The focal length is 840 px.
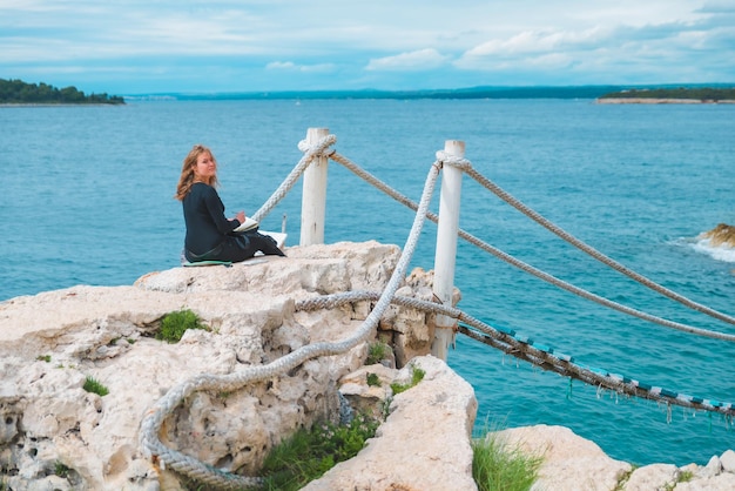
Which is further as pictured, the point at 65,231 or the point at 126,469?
the point at 65,231

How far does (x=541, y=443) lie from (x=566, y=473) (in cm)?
115

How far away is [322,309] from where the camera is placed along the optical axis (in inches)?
283

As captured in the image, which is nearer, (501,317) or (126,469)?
(126,469)

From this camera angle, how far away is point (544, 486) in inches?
238

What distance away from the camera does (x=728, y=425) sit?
11633 millimetres

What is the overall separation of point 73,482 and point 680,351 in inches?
537

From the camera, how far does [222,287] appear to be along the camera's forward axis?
704 cm

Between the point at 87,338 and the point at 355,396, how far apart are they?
80.1 inches

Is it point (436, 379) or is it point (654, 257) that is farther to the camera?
point (654, 257)

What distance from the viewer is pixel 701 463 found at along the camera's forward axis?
11.4m

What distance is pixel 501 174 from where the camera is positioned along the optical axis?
48031mm

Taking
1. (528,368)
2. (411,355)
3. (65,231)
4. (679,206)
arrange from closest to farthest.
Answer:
(411,355)
(528,368)
(65,231)
(679,206)

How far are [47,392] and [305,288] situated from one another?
3.01 metres

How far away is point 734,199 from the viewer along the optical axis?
38562 mm

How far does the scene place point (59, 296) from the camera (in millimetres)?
6246

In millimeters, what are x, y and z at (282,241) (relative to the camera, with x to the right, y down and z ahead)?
(-879, -42, 8625)

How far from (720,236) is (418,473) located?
942 inches

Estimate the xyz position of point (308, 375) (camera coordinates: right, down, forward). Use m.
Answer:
(-0.40, 0.88, 5.66)

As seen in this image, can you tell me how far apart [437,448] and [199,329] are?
1752 millimetres

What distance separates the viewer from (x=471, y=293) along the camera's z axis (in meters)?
19.5

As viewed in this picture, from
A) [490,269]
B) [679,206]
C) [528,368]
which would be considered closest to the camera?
[528,368]

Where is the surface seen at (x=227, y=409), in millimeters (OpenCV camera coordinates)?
(-834, 974, 4969)
